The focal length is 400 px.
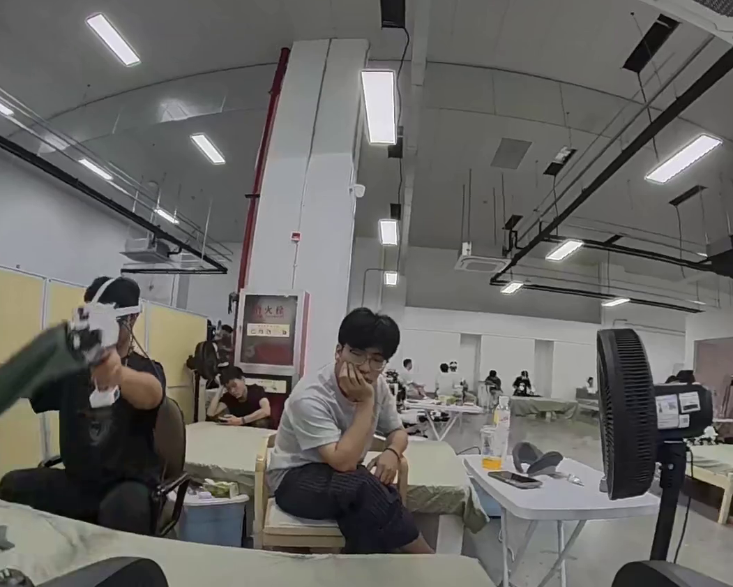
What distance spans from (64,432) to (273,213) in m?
3.64

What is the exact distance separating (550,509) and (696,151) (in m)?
4.41

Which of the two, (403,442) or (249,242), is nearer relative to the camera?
(403,442)

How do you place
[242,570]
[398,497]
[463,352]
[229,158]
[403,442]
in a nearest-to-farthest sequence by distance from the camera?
[242,570], [398,497], [403,442], [229,158], [463,352]

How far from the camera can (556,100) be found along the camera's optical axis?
524.0cm

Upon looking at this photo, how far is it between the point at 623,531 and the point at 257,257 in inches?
171.15

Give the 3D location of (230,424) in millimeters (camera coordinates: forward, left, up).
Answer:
(2892, 1089, -995)

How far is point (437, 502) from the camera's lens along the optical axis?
160.0cm

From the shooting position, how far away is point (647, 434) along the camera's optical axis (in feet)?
1.75

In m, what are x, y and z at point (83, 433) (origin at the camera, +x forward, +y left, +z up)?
(1.015, 0.924, -0.395)

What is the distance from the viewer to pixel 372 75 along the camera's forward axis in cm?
315.0

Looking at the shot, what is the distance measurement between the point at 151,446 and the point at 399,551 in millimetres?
932

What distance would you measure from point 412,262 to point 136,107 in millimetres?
6843

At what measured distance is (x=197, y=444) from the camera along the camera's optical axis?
6.920 ft

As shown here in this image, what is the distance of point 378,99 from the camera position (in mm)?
3482

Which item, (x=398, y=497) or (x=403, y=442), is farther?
(x=403, y=442)

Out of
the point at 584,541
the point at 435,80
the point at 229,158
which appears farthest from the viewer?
the point at 229,158

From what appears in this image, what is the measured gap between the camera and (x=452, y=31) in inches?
173.86

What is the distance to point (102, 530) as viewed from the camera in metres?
0.81

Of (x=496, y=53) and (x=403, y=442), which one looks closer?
(x=403, y=442)

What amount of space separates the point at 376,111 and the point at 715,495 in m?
4.84

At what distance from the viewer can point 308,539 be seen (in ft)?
3.73

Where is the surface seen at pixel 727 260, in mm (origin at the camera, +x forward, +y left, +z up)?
(5064, -6236, 967)
